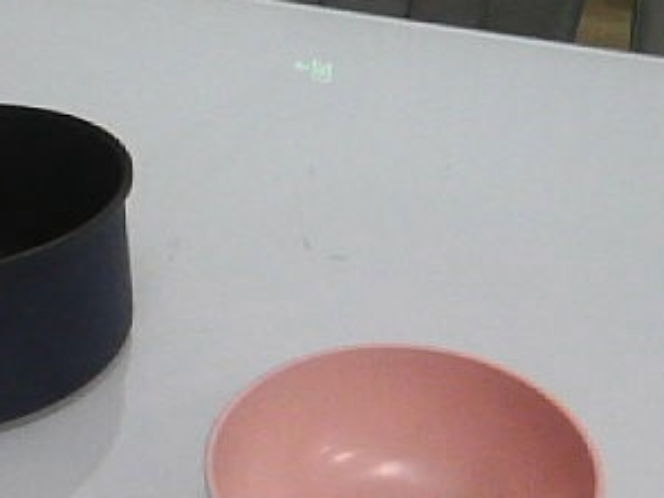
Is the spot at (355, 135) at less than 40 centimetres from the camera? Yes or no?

No.

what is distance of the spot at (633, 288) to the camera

About 58.3 centimetres.

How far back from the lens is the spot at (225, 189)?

About 67.2 centimetres.

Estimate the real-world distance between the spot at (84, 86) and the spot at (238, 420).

About 47.3 centimetres.

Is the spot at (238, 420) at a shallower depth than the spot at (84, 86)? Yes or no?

Yes.

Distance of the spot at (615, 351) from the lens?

About 53.4 centimetres.

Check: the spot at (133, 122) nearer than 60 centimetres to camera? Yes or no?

No.

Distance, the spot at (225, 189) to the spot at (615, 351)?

About 25.8 centimetres.

